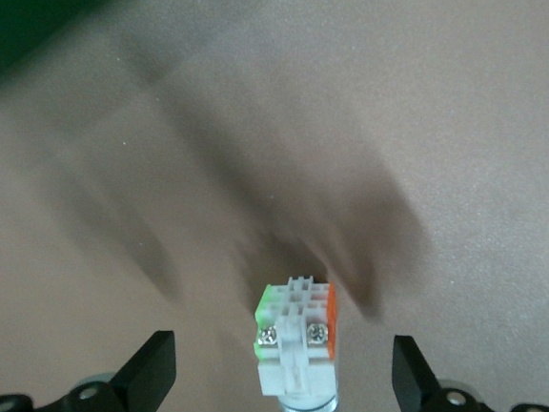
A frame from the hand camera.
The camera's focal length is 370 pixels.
To point right at the green button seen at 297,351, the image-frame shift for the gripper is up.
The side offset from the fingertips to the green button seen at 297,351 works out to 0.7 centimetres right.
